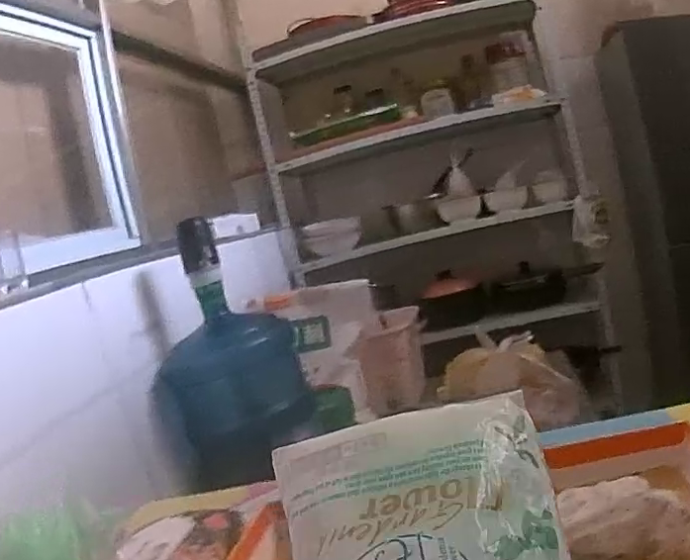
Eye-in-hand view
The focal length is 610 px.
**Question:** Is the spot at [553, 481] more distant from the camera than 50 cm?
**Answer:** no

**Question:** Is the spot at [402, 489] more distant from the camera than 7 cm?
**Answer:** yes

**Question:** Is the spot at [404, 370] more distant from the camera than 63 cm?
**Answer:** yes

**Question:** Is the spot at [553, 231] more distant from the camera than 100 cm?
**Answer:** yes

